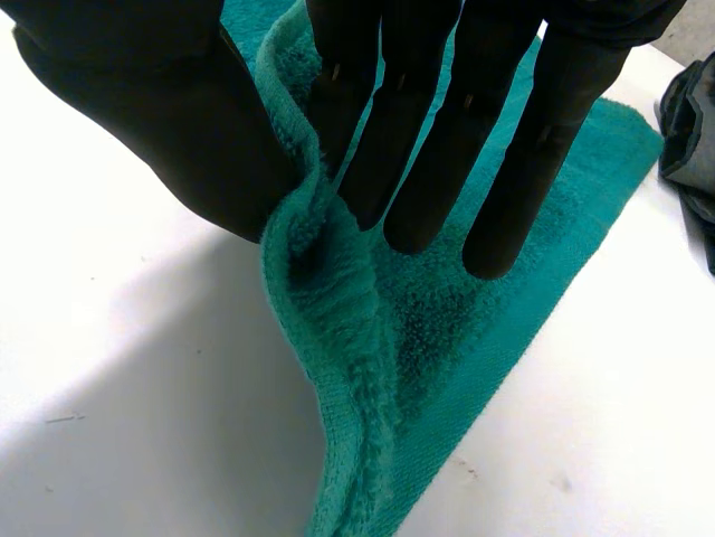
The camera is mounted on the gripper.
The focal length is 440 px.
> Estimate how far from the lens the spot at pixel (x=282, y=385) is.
approx. 12.6 centimeters
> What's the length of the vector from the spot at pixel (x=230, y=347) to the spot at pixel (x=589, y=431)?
approx. 12.9 centimeters
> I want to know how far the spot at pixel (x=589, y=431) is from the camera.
approx. 15.6 centimeters
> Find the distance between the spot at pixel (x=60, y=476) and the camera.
approx. 9.7 centimeters
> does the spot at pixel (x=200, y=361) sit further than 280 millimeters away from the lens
no
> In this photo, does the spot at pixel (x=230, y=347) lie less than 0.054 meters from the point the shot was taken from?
no
